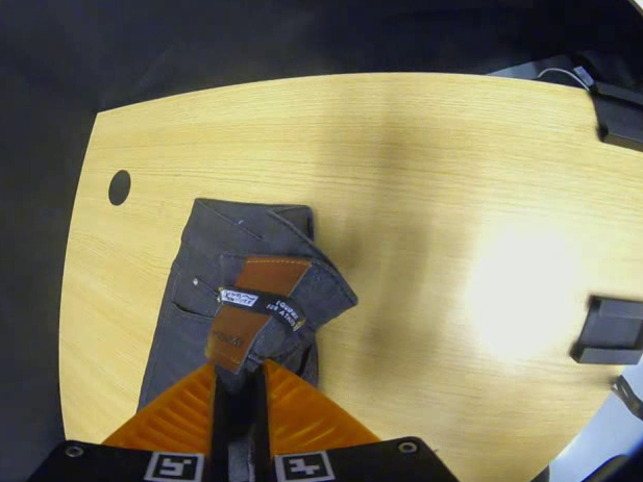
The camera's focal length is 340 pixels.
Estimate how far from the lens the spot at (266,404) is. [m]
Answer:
About 0.105 m
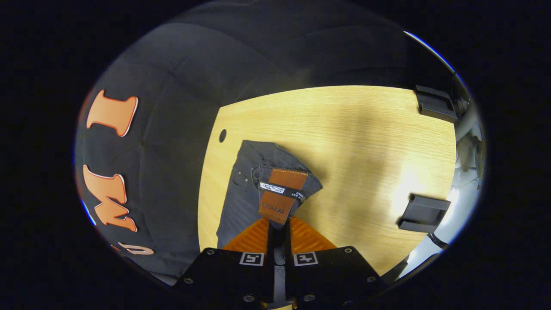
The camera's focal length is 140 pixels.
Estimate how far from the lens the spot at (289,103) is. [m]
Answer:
About 0.302 m
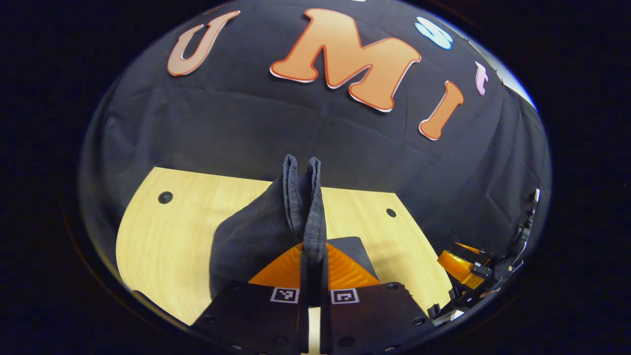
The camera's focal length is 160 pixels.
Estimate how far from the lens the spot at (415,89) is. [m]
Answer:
About 0.362 m
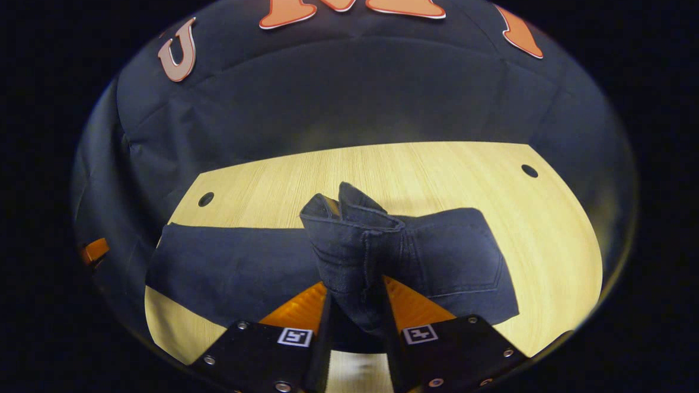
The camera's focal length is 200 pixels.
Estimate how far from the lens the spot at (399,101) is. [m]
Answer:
About 0.338 m
